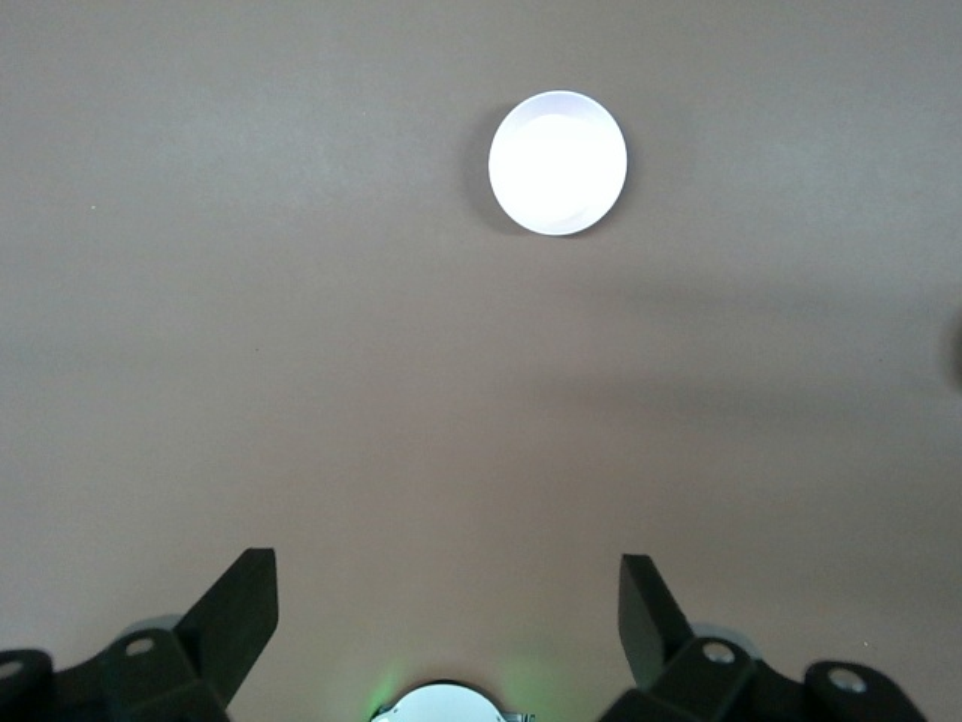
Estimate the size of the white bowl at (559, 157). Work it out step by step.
Actual size ≈ 12.6 cm
Edge pixels: (557, 91), (557, 235)
Size in the image = 235 - 91 = 144 px
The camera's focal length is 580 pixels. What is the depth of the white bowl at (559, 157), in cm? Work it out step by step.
Distance from the camera = focal length · actual size / size in the image = 580 · 12.6 / 144 = 50.8 cm
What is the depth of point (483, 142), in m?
0.545
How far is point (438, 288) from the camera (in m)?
0.581
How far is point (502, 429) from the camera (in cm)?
61.6
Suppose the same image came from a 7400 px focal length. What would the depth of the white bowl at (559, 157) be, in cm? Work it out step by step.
Distance from the camera = focal length · actual size / size in the image = 7400 · 12.6 / 144 = 647.5 cm
